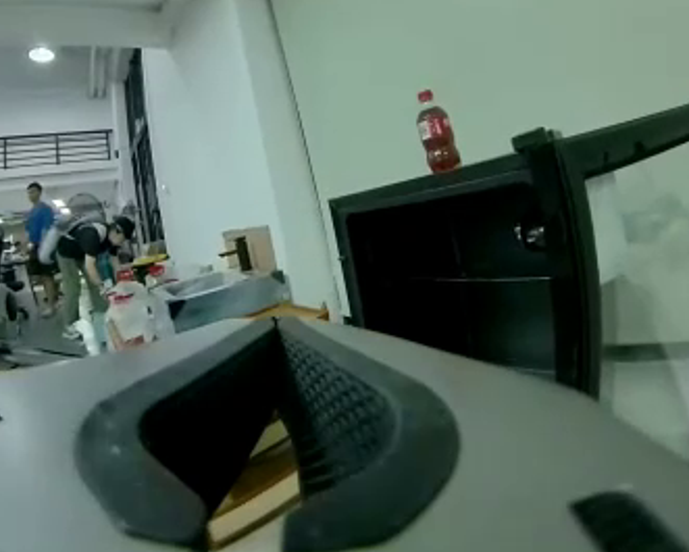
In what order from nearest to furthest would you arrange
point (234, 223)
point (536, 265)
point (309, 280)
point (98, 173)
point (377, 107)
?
point (536, 265) < point (377, 107) < point (309, 280) < point (234, 223) < point (98, 173)

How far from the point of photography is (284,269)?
1.410 m

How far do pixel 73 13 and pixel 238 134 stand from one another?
1833mm

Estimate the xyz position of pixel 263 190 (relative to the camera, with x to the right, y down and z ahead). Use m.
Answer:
(-0.366, -0.379, 1.372)

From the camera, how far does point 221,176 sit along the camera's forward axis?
1646mm

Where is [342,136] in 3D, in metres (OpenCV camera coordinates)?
(0.007, -0.570, 1.232)

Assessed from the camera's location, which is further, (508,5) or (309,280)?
(309,280)

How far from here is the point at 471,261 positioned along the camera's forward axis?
746 millimetres

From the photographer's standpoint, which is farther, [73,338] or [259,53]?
[73,338]

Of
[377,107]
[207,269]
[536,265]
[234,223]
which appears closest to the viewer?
[536,265]

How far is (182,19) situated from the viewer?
155.5cm

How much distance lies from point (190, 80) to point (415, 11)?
163.6 cm

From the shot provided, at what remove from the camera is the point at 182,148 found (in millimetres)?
2052

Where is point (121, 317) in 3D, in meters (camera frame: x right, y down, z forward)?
(-1.301, 0.336, 1.672)

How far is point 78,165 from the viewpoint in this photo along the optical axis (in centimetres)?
354.4

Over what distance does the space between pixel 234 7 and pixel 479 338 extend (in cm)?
170.3

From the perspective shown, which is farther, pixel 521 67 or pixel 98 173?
pixel 98 173

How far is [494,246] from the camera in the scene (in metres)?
0.697

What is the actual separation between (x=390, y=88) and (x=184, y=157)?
68.87 inches

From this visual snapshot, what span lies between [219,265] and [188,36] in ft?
5.422

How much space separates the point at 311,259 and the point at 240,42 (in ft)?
3.649

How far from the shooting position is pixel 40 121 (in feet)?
9.513

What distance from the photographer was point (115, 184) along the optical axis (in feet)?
13.148
